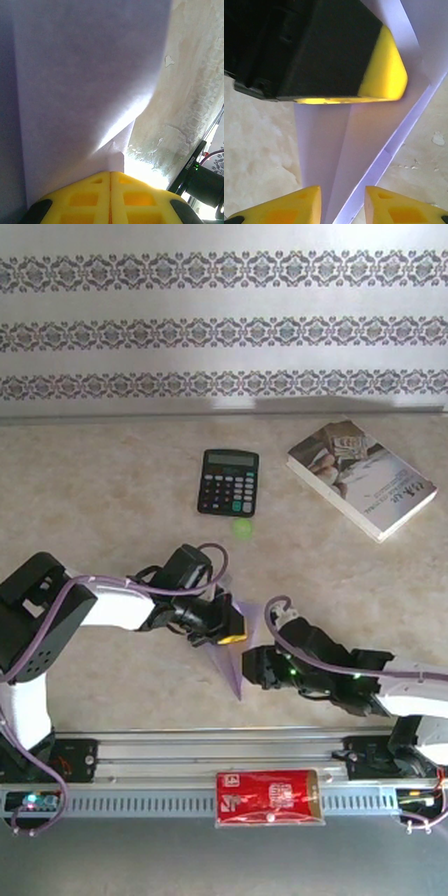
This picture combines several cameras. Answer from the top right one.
**whats the distance gripper tips -> the creased paper located at (352, 144)**
5.0 cm.

